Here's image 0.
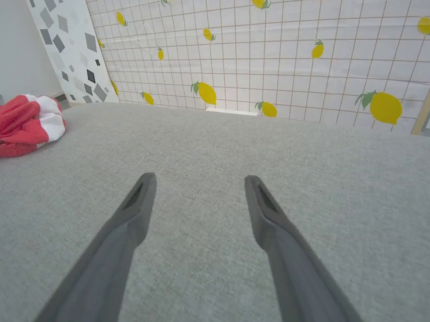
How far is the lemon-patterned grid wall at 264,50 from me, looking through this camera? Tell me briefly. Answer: Roughly 0.728 m from the viewpoint.
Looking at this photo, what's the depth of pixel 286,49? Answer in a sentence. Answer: I'd say 0.698 m.
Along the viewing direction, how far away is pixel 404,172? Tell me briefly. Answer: 0.199 m.
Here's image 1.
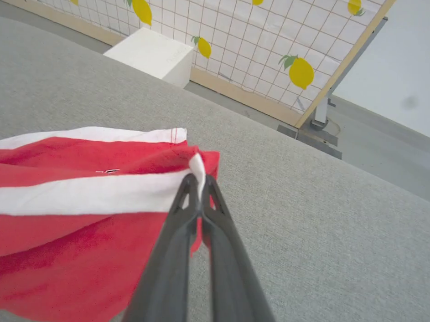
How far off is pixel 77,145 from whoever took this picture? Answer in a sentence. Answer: Pixel 77,145 sits about 0.232 m away.
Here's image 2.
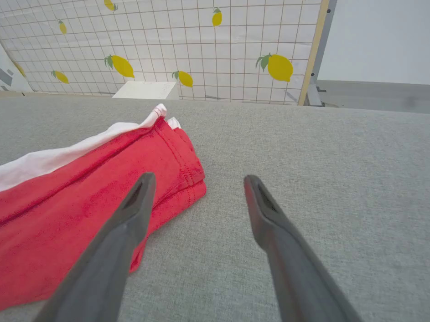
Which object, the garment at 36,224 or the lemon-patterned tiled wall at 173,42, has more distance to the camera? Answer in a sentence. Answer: The lemon-patterned tiled wall is deeper.
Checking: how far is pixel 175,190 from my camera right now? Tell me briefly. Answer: Looks like 0.203 m.
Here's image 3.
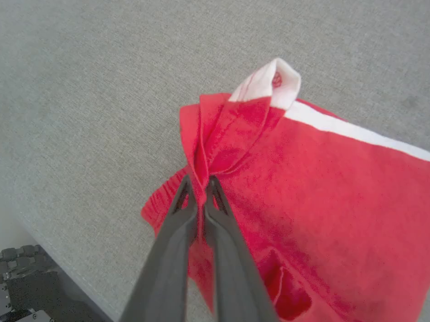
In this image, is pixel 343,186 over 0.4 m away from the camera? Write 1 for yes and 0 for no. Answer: 0
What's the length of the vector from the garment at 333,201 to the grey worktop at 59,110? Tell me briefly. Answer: About 0.233 m.
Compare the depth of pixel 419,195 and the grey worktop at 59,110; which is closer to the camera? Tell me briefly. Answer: Looks like pixel 419,195.
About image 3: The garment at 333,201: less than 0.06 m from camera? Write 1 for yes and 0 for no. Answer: 0
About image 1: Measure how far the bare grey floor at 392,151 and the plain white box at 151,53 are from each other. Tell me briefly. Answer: Roughly 0.977 m in a straight line.
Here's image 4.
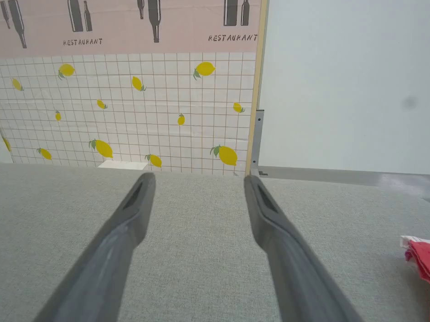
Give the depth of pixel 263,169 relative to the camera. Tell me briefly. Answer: Estimated at 1.199 m.
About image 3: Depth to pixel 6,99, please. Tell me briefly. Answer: Roughly 0.202 m.
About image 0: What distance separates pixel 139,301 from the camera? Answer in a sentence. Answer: Pixel 139,301 sits about 0.123 m away.
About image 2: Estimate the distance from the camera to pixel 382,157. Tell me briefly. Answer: Roughly 0.242 m.
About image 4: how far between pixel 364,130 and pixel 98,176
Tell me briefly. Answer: About 1.128 m.
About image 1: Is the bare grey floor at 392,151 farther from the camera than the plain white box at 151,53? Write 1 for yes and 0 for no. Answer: 1
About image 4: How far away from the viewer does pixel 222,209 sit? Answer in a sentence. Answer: It's roughly 0.367 m from the lens.
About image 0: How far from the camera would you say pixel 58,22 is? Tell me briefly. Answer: Roughly 1.063 m.
